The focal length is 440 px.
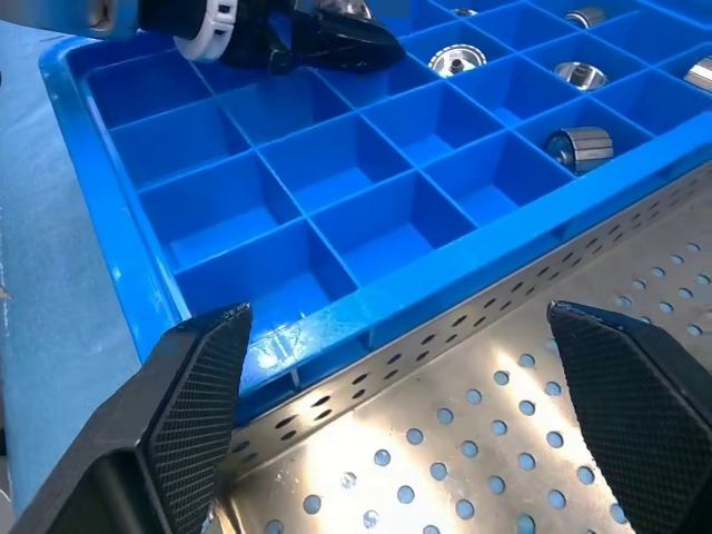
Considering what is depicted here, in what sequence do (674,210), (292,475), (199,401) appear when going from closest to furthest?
(199,401)
(292,475)
(674,210)

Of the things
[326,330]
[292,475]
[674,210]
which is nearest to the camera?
[326,330]

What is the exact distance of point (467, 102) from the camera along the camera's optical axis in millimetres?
233

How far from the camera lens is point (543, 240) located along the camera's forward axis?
0.541 feet

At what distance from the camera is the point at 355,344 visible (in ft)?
0.463

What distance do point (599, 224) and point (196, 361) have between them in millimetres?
173

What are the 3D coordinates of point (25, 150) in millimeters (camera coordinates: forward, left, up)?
(277, 207, 74)

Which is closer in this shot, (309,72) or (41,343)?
(41,343)

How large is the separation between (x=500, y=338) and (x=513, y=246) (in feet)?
0.199

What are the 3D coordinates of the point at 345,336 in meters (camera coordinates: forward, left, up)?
(0.130, 0.001, -0.021)

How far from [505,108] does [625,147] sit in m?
0.077

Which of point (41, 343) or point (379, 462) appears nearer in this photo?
point (379, 462)

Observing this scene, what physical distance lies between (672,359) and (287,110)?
9.19 inches

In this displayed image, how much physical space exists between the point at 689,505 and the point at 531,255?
0.113 m

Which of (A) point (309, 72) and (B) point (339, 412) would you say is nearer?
(B) point (339, 412)

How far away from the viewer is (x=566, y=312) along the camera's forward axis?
0.096 metres

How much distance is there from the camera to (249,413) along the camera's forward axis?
0.429 ft

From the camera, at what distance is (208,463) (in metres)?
0.075

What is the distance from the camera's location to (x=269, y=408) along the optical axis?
0.135 metres

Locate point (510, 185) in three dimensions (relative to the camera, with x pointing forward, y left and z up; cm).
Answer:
(23.0, -8.4, 4.3)

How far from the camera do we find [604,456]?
8.1cm

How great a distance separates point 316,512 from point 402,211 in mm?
136

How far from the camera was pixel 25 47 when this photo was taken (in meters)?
0.350
